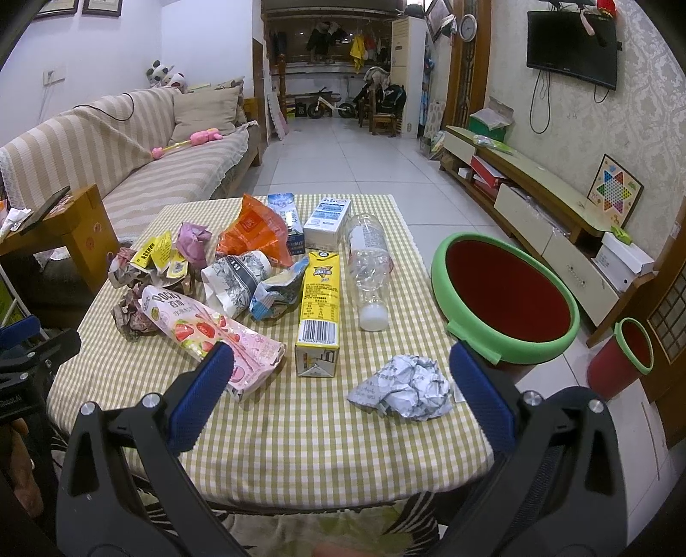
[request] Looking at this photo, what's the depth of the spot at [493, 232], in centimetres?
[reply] Maybe 133.4 centimetres.
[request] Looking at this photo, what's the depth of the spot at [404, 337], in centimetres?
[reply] Maybe 28.9 centimetres.
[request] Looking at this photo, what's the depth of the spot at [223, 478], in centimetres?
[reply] Maybe 15.7 centimetres.
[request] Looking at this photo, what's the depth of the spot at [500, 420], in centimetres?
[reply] Maybe 6.1 centimetres.
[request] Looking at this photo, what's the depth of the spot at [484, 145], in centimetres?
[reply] Maybe 138.1 centimetres.
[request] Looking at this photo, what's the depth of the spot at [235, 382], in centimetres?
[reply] Maybe 18.9 centimetres.
